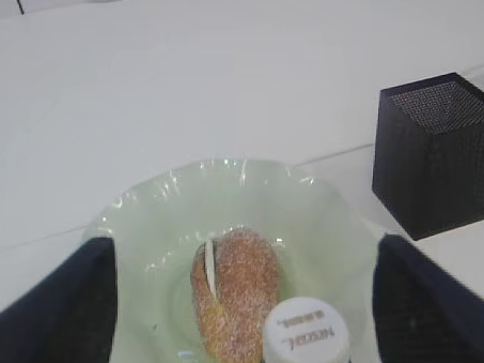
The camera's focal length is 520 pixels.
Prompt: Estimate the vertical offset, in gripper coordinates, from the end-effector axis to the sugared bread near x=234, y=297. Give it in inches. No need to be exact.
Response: down 6 in

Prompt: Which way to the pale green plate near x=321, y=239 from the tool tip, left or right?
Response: right

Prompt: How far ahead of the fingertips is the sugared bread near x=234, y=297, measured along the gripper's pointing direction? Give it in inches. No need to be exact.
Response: 7 in

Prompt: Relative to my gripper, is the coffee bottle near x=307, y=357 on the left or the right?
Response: right

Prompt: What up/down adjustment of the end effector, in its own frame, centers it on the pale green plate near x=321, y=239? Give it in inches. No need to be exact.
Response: down 6 in

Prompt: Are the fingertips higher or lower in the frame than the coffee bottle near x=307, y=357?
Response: higher

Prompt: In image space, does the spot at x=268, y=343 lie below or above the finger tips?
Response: below

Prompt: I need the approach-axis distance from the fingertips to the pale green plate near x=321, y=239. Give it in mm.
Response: 254 mm

